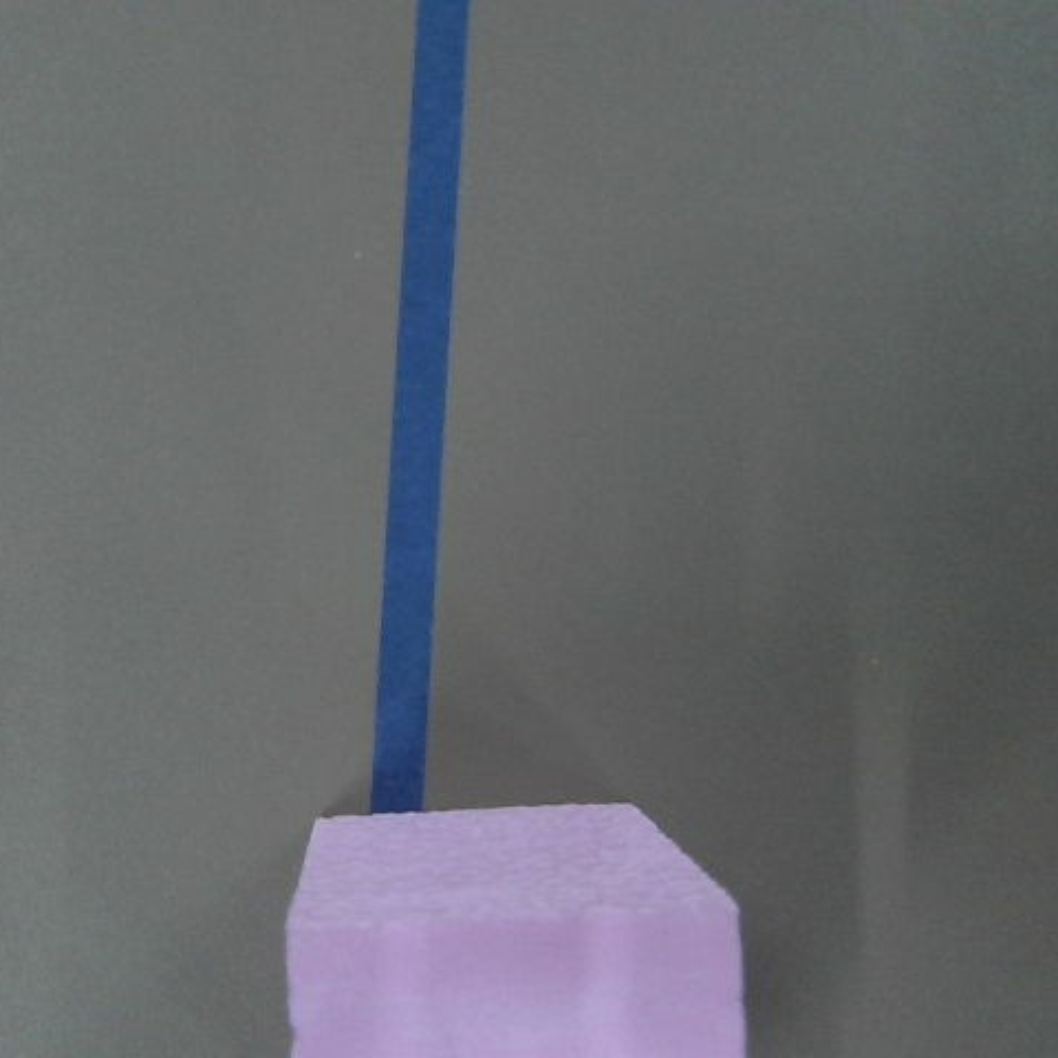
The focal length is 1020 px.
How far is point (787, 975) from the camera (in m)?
0.20
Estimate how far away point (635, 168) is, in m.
0.20
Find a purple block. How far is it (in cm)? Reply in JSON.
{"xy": [554, 931], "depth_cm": 13.4}
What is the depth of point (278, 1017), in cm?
19.6
